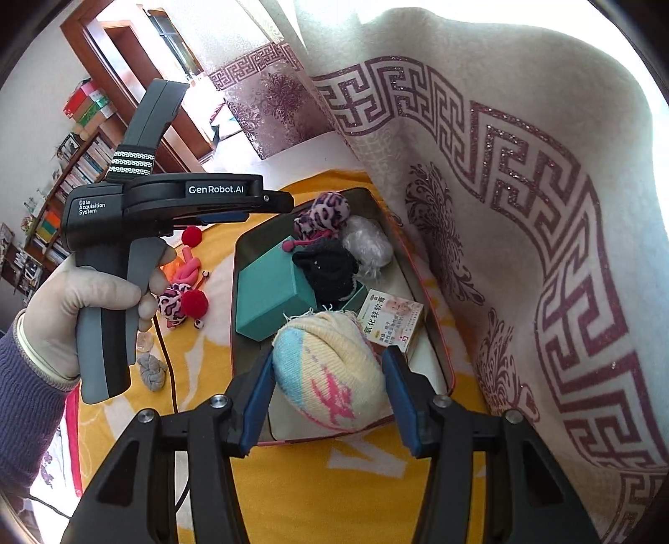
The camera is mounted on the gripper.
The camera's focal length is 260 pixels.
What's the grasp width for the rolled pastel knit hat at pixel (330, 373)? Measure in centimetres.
4.4 centimetres
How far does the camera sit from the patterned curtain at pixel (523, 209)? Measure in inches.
3.2 inches
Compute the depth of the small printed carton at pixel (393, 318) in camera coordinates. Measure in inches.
8.0 inches
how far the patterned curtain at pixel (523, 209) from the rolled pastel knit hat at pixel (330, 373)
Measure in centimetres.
10.6 centimetres
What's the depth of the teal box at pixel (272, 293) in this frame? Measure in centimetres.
23.3 centimetres
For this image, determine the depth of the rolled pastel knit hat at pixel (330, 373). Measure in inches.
4.0 inches
